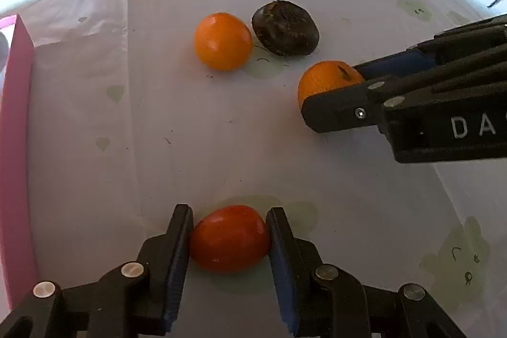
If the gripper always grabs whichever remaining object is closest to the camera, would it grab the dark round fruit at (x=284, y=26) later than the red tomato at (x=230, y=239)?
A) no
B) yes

B

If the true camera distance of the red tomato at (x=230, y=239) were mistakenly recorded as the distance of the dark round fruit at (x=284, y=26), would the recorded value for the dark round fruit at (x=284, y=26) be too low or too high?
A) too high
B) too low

B

